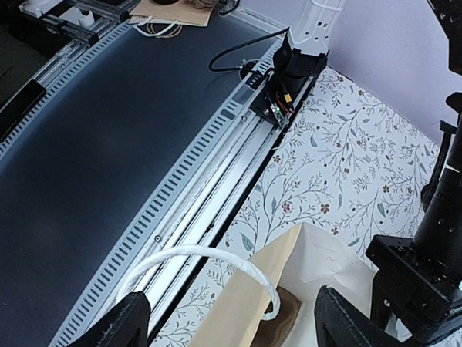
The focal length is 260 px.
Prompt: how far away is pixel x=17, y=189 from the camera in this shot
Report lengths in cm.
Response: Roughly 39.4 centimeters.

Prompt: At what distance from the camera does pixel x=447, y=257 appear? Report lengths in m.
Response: Roughly 0.106 meters.

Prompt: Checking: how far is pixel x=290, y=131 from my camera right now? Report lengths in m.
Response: Roughly 0.510 meters.

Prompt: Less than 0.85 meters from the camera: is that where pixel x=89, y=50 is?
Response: Yes.

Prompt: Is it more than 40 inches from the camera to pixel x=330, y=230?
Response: No.

